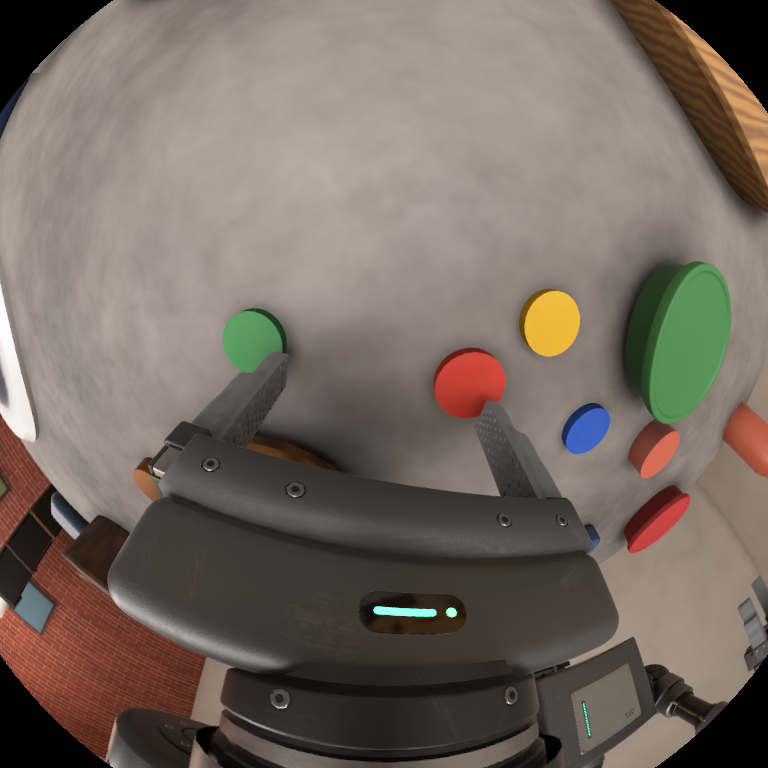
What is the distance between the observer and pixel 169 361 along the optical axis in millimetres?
165

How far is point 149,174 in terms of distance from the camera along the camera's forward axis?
0.338 feet

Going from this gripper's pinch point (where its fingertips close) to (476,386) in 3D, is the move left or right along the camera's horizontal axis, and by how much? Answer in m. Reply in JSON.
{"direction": "right", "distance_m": 0.053}

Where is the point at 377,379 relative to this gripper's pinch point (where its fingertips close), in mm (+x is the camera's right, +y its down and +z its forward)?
(-6, -8, 17)

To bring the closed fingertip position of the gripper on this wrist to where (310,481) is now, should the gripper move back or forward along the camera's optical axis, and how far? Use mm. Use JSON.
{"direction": "back", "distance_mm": 93}

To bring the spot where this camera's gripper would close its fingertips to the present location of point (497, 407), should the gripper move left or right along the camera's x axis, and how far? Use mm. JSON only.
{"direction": "right", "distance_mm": 60}

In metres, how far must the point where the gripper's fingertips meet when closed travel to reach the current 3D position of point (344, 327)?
0.044

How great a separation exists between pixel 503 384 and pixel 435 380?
4.2cm

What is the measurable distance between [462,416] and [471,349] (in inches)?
1.68

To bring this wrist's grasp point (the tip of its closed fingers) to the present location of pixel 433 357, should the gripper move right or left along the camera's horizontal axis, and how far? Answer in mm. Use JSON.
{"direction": "right", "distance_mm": 27}

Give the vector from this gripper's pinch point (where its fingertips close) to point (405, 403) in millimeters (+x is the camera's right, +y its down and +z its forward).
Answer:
(12, 7, 24)

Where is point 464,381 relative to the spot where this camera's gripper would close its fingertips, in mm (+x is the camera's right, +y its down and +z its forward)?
(45, -6, 7)

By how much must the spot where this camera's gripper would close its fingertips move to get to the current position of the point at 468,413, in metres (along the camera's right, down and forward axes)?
(0.051, 0.013, 0.017)

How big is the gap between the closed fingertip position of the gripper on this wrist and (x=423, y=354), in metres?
0.032

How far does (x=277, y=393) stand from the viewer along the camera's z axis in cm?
13.7

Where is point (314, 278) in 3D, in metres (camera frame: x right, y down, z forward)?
(-0.037, -0.057, 0.142)

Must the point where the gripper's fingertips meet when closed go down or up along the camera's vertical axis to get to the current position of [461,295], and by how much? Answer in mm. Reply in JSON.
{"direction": "up", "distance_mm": 53}

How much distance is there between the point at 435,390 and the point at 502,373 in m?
0.042

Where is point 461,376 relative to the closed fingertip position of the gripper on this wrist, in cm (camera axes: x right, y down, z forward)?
(4.3, -0.9, 0.6)

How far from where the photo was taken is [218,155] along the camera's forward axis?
10.5 cm
